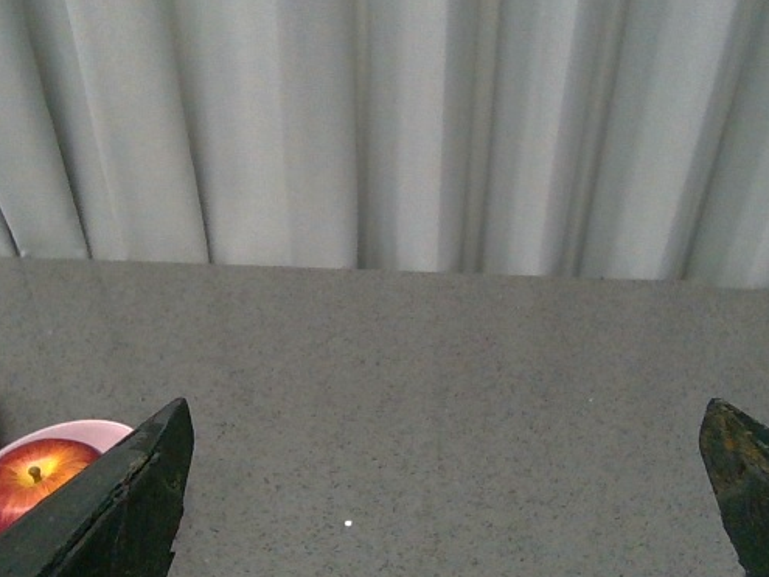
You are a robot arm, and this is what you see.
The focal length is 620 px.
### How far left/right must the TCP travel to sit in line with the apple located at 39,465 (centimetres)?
22.0 centimeters left.

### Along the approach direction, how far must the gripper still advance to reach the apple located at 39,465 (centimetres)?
19.0 centimeters.

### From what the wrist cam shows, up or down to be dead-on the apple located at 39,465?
Down.

